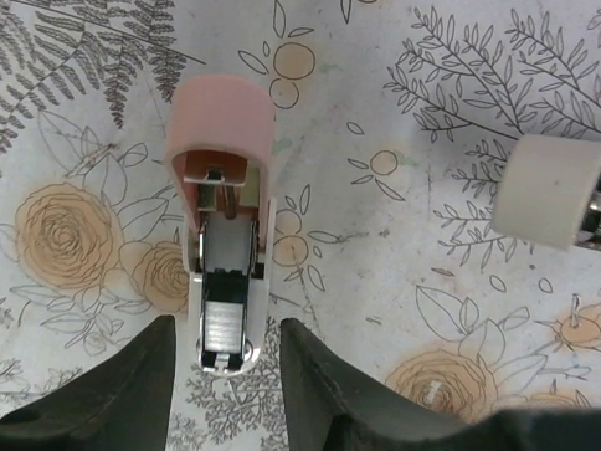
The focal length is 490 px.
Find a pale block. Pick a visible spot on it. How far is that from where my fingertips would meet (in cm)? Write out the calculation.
Where the fingertips would meet: pixel (226, 331), depth ≈ 14.9 cm
Pale block: pixel (550, 190), depth ≈ 9.2 cm
Ahead = object depth - fingertip depth = 9.2 - 14.9 = -5.7 cm
Right of the fingertips ≈ 6.2 cm
Down from the fingertips ≈ -3.4 cm
Straight-line distance = sqrt(ahead^2 + right^2 + down^2) = sqrt((-5.7)^2 + 6.2^2 + (-3.4)^2) = 9.1 cm
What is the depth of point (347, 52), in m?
0.149
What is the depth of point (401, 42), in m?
0.147
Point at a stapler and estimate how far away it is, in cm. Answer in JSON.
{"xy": [224, 234], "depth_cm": 14.7}
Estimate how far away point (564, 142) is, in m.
0.095
